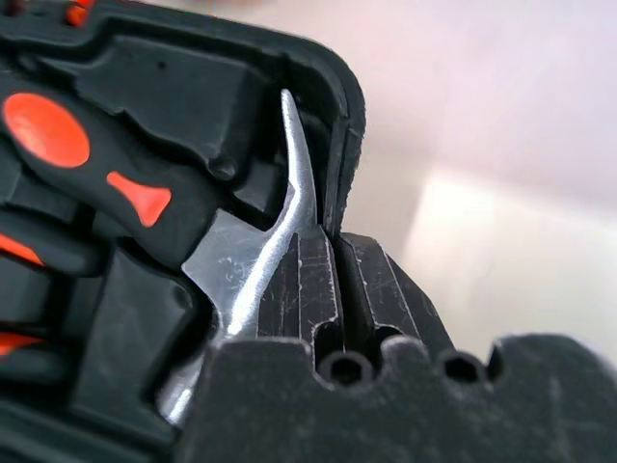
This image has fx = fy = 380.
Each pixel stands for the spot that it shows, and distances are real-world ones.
**Question:** I want to know how far the spot at (253,233) is from the spot at (215,79). No need to be exact. Answer in a sentence.
**Answer:** The distance of the spot at (253,233) from the spot at (215,79) is about 52 mm.

**Question:** I want to know how far the spot at (317,211) is from the spot at (135,225). No need to be exact. Answer in a sentence.
**Answer:** The distance of the spot at (317,211) from the spot at (135,225) is about 56 mm.

**Question:** I want to know how far the spot at (228,101) is from the spot at (89,107). No need to be exact. Answer in a sentence.
**Answer:** The distance of the spot at (228,101) from the spot at (89,107) is about 48 mm.

**Question:** Camera distance of the spot at (135,225)? No need to be exact. Answer in a sentence.
**Answer:** The range from the camera to the spot at (135,225) is 117 mm.

**Question:** What's the range from the camera to the spot at (161,252)? No need to be exact. Answer in a sentence.
**Answer:** Seen from the camera, the spot at (161,252) lies at a depth of 116 mm.

**Question:** So how far away from us is the spot at (317,211) in this picture? No need to be exact. Answer in a sentence.
**Answer:** The distance between the lens and the spot at (317,211) is 114 mm.

